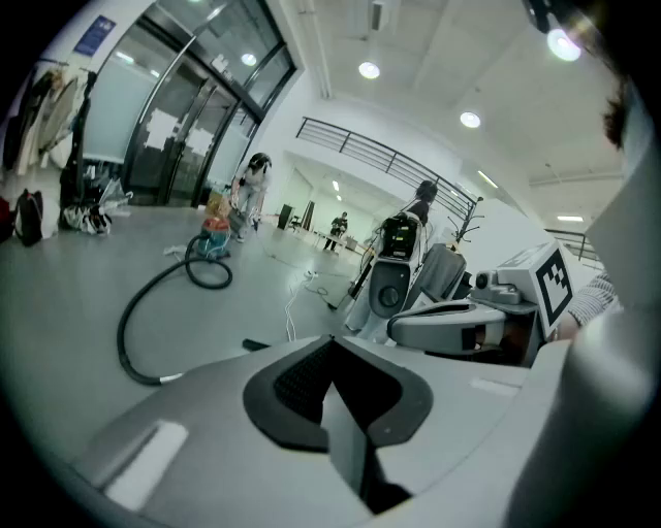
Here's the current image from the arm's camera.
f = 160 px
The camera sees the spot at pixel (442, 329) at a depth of 4.0 inches.
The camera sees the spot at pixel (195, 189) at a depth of 98.6 inches.
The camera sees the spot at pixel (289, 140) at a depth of 164.6 inches.
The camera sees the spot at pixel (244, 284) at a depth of 55.0 inches.
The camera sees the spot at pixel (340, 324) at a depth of 59.7 inches.
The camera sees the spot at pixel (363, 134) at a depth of 154.3 inches.
